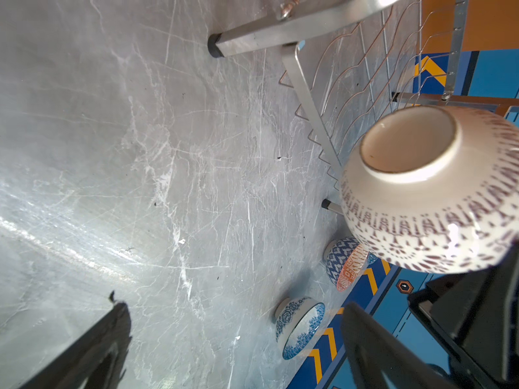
Q1. Distance from the jaw tips to the blue-white floral bowl at pixel column 300, row 313 along the approach axis in centimetres? Format: JSON
A1. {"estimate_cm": 19.2}

Q2. Estimate the left/right move needed to align the gripper with the blue-white floral bowl at pixel column 300, row 313. (Unit: centimetres) Format: JSON Count right as positive.
A2. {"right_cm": 11.5}

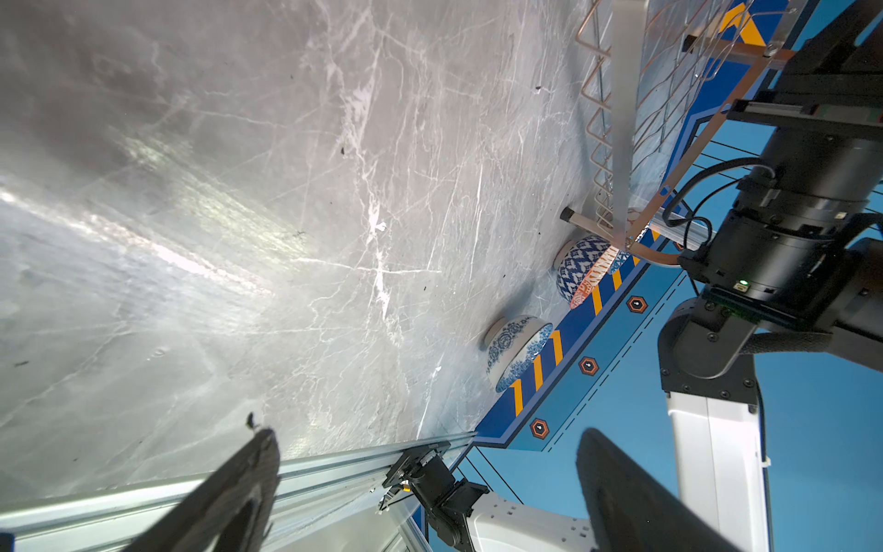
Q3. Distance from the jaw tips to the floral bowl at pixel column 516, row 338 along the approach axis in centimetres? Format: JSON
A3. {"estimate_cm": 25.9}

Q4. Estimate the left/right move needed to align the gripper with the floral bowl at pixel column 516, row 338. (Unit: centimetres) Format: JSON Count right as positive.
A4. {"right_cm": 11.6}

